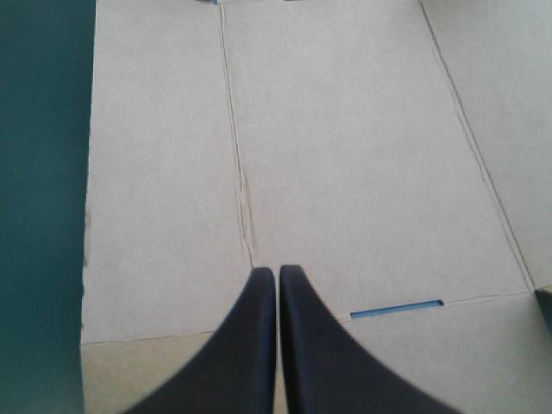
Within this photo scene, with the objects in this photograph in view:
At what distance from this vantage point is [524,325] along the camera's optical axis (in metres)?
0.258

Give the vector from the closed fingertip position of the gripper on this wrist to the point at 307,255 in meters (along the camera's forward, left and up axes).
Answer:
(0.154, -0.020, -0.014)

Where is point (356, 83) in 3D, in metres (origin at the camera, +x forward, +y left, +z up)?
(0.329, -0.064, 0.079)

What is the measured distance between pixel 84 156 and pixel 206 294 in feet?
0.435

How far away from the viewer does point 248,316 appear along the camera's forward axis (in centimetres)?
8.9

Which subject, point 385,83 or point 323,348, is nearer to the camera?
point 323,348

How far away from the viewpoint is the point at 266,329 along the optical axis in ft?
0.275

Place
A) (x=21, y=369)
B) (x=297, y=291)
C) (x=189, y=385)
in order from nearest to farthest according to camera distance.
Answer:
(x=189, y=385)
(x=297, y=291)
(x=21, y=369)

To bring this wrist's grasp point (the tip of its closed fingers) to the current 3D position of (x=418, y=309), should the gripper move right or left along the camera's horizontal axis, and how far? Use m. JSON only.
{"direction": "right", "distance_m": 0.087}

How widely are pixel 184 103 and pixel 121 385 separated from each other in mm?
191

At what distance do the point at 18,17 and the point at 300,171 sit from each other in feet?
0.867

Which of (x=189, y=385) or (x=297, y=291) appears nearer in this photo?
(x=189, y=385)

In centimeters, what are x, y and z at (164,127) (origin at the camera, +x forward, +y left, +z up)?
(31.1, 7.9, 4.2)

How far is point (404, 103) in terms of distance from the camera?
322 mm

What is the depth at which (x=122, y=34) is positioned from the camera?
0.344 metres

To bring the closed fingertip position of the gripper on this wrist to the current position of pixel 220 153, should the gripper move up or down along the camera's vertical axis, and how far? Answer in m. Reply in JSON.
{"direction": "up", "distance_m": 0.055}

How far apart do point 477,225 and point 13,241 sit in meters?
0.301

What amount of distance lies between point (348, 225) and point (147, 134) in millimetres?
155

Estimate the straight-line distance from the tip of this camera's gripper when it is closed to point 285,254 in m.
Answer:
0.155

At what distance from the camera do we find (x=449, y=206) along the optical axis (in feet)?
0.946

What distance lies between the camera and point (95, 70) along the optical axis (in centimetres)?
32.9

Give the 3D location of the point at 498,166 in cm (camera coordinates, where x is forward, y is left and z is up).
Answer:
(30.0, -15.7, 1.3)

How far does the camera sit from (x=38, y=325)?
25.6cm

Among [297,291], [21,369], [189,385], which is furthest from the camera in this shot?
[21,369]

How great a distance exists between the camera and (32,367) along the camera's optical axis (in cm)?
24.7

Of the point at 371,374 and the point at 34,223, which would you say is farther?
the point at 34,223

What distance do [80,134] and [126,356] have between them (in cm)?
15.8
